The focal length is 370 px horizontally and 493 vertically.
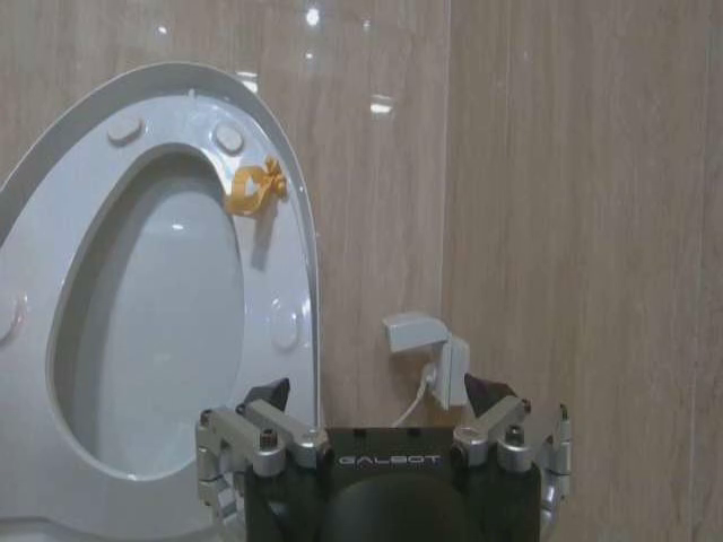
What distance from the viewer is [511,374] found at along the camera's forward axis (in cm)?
59.6

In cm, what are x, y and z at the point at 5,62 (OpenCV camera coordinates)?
(-68.0, -30.2, 68.8)

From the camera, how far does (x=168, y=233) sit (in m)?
0.477

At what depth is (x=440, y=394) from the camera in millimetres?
709

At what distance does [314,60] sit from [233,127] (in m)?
0.360

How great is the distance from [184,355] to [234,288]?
0.087m

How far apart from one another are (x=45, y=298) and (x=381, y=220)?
0.551 m

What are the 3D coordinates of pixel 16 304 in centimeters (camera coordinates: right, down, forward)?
(-36.5, 2.2, 37.9)

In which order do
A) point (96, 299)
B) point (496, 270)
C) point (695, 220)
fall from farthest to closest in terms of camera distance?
point (496, 270) > point (96, 299) > point (695, 220)

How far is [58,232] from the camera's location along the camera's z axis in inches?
16.40

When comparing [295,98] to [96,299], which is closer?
[96,299]

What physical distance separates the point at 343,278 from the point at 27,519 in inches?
20.63

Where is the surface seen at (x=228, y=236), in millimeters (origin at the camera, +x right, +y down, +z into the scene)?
(-185, -41, 492)

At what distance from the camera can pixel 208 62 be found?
74.8cm

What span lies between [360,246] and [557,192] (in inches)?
15.00

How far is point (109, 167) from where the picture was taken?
446 mm

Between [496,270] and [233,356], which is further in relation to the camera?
[496,270]

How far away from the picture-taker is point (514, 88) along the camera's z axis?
638mm

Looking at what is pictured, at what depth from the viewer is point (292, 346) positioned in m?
0.375

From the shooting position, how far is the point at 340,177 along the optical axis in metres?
0.772

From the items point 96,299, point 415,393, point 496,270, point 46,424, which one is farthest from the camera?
point 415,393

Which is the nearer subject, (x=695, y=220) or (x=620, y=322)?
(x=695, y=220)

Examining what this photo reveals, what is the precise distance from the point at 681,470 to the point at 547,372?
191 mm
